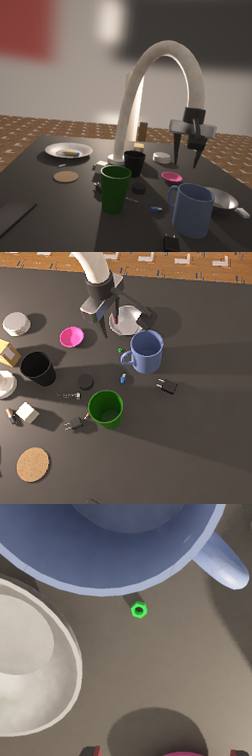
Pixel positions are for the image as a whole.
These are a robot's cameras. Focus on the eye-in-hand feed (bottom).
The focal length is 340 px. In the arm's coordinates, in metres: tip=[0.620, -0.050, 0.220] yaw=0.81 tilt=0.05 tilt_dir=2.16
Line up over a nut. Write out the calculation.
Nut: pixel (139, 613)
Going straight down, the gripper lands at: (167, 613)
Gap right in the picture ≈ -0.020 m
Gap up in the picture ≈ 0.000 m
Picture right, in the arm's axes = (cos(yaw), sin(yaw)) = (cos(0.81), sin(0.81)) = (0.689, 0.724)
Picture up, in the arm's axes = (-sin(yaw), cos(yaw)) = (-0.724, 0.689)
Move = gap right · picture right + gap up · picture up = -0.020 · (0.689, 0.724) + 0.000 · (-0.724, 0.689) = (-0.014, -0.014) m
New position = tip + move = (0.620, -0.050) + (-0.014, -0.014) = (0.606, -0.064) m
Distance to move = √((-0.014)² + (-0.014)²) = 0.01980 m
Lined up before moving (within 0.02 m)? 0.01980 < 0.02, so yes
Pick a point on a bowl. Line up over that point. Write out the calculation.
Bowl: pixel (28, 659)
Going straight down, the gripper lands at: (167, 613)
Gap right in the picture ≈ -0.103 m
Gap up in the picture ≈ -0.038 m
Picture right, in the arm's axes = (cos(yaw), sin(yaw)) = (cos(0.81), sin(0.81)) = (0.689, 0.724)
Picture up, in the arm's axes = (-sin(yaw), cos(yaw)) = (-0.724, 0.689)
Move = gap right · picture right + gap up · picture up = -0.103 · (0.689, 0.724) + (-0.038) · (-0.724, 0.689) = (-0.043, -0.101) m
New position = tip + move = (0.620, -0.050) + (-0.043, -0.101) = (0.577, -0.151) m
Distance to move = √((-0.043)² + (-0.101)²) = 0.110 m
Lined up before moving (within 0.02 m)? 0.110 ≥ 0.02, so no
